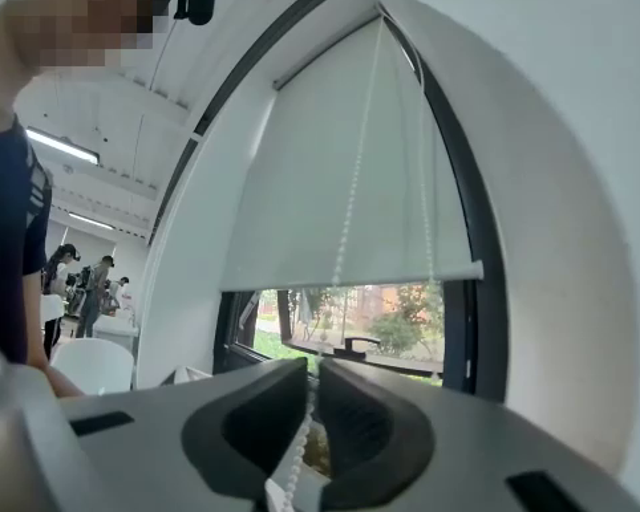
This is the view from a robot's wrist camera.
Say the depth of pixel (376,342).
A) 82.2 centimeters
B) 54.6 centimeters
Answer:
B)
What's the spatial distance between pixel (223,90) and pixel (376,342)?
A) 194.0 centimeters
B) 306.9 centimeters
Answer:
A)
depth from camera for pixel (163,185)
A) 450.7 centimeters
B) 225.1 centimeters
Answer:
B)
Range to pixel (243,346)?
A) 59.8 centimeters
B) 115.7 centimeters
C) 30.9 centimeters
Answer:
A)
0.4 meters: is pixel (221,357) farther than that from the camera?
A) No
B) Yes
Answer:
B)
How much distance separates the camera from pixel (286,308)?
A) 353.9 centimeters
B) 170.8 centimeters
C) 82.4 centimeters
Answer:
C)
